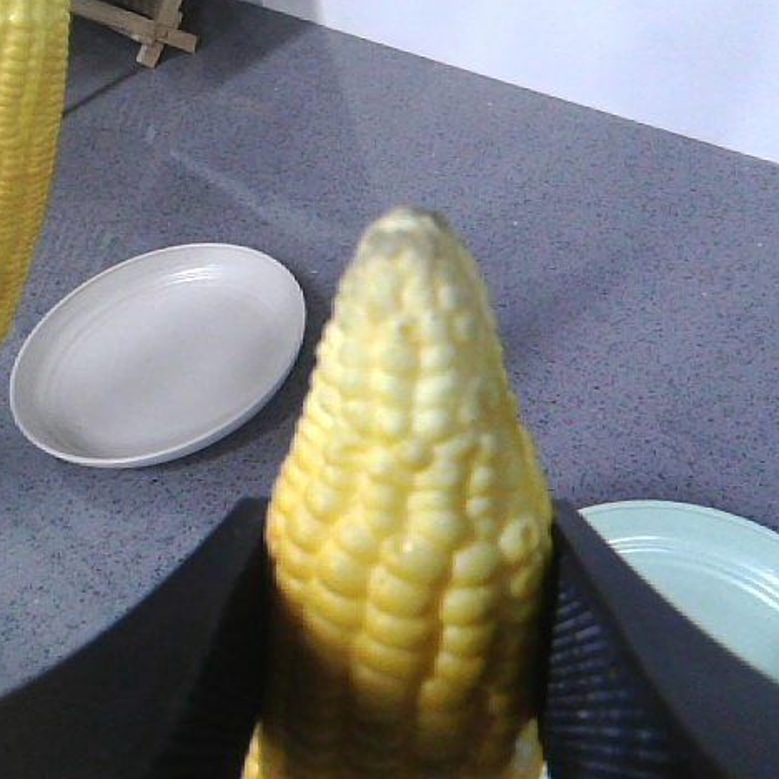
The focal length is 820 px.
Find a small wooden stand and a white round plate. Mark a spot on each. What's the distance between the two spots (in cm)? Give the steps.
Small wooden stand: pixel (143, 9), depth ≈ 89.7 cm
White round plate: pixel (168, 347), depth ≈ 56.6 cm
Gap across the image ≈ 39.0 cm
Depth gap = 89.7 − 56.6 = 33.1 cm
Distance = √(gap across the image² + depth gap²) = √(39.0² + 33.1²) = 51.2 cm
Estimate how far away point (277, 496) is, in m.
0.10
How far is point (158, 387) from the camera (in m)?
0.55
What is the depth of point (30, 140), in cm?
25.5
